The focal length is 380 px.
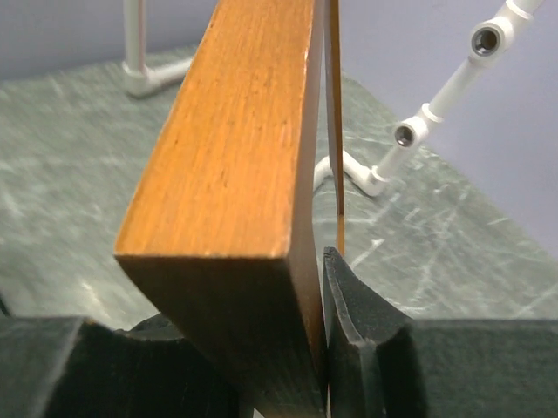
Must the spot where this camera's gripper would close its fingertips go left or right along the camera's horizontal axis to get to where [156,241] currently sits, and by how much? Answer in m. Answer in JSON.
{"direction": "left", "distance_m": 0.020}

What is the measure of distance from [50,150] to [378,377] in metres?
0.574

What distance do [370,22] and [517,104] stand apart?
32.1 cm

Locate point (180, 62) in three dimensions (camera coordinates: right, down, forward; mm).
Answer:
(-165, -248, 649)

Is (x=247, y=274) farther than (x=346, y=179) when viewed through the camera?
No

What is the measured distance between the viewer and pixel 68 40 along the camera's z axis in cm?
59.4

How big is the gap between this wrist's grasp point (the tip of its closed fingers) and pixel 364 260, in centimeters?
41.6

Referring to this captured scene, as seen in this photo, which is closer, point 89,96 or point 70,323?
point 70,323

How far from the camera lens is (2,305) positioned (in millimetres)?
400

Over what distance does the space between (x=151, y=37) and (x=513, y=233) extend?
749 millimetres

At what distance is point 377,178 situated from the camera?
582 mm

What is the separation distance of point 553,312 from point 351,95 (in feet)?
1.766

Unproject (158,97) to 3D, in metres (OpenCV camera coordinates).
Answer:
(-0.192, -0.179, 0.622)

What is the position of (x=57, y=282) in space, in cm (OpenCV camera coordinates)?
(-23.8, 7.9, 42.4)

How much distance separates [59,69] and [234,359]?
68.8 centimetres

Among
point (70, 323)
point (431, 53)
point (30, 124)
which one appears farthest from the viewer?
point (431, 53)

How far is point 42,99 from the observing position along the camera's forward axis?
1.843ft

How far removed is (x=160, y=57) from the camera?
2.220ft

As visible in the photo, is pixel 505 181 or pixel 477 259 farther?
pixel 505 181

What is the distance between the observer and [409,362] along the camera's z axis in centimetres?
3.2

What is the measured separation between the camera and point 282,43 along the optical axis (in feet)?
0.215

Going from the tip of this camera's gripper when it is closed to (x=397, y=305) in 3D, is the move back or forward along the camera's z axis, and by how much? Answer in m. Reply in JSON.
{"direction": "forward", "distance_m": 0.364}

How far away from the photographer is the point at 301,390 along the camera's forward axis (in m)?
0.079

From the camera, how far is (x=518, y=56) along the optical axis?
573 mm

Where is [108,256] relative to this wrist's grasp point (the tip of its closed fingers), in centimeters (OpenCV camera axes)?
(-20.3, 3.7, 30.6)

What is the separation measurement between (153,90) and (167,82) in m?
0.028

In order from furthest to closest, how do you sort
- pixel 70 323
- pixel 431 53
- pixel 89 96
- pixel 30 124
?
pixel 431 53, pixel 89 96, pixel 30 124, pixel 70 323
